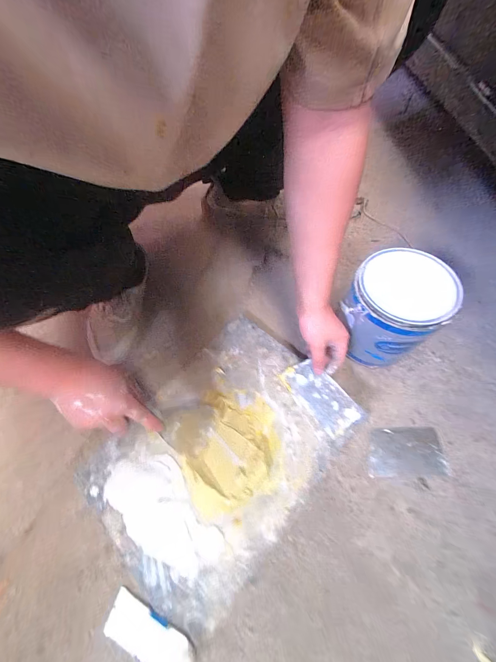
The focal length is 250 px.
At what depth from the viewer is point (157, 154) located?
20.7cm

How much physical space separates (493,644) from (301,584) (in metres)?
0.254

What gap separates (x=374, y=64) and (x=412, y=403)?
1.616 feet

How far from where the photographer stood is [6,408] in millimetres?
492

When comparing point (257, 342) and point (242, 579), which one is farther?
point (257, 342)

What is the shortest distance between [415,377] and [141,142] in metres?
0.554

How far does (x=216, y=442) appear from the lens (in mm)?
451

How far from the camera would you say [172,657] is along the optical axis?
13.10 inches

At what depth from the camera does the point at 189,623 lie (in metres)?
0.360

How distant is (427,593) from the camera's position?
36.8 cm

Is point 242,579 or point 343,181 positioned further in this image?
point 242,579

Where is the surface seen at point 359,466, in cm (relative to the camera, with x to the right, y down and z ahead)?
(19.1, 23.2, 43.7)

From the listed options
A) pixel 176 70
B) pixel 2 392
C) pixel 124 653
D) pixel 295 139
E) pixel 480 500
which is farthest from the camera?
pixel 2 392

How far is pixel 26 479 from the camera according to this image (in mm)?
455

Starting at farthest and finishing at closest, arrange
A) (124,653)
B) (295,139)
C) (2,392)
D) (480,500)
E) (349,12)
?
1. (2,392)
2. (480,500)
3. (124,653)
4. (295,139)
5. (349,12)

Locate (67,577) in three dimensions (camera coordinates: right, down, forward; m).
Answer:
(-0.283, 0.384, 0.398)

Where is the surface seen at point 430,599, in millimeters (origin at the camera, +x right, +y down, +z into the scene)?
(260, 384, 365)

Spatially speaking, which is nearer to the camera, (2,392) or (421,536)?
(421,536)

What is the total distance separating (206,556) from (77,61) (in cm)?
54.6

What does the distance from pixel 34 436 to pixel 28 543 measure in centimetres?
16.8

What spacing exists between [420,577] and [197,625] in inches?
12.97

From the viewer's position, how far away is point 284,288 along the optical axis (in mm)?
609

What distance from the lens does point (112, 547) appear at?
40.5 centimetres
